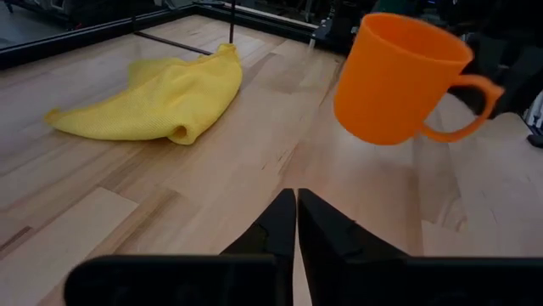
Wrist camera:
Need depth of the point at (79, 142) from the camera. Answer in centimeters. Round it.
Estimated at 27 centimeters.
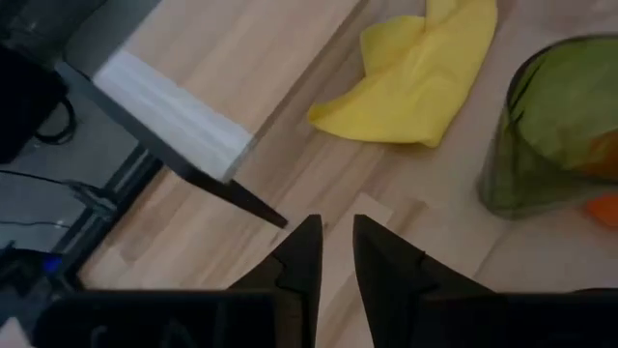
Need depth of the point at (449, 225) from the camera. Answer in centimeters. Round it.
Estimated at 31 centimeters.
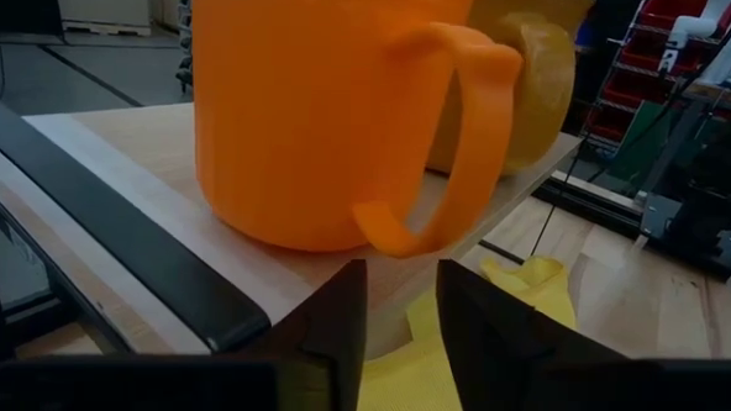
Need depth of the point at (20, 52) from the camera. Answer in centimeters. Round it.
Estimated at 329 centimeters.
